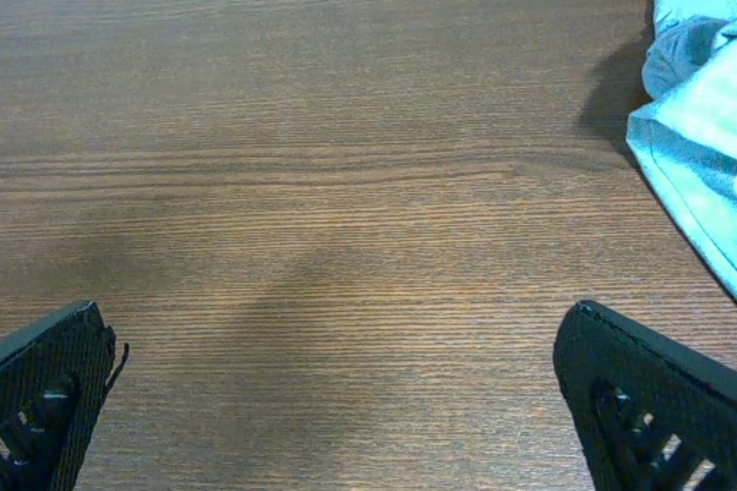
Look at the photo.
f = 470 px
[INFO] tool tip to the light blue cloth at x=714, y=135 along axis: 15.2 centimeters.
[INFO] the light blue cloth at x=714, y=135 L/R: Right.
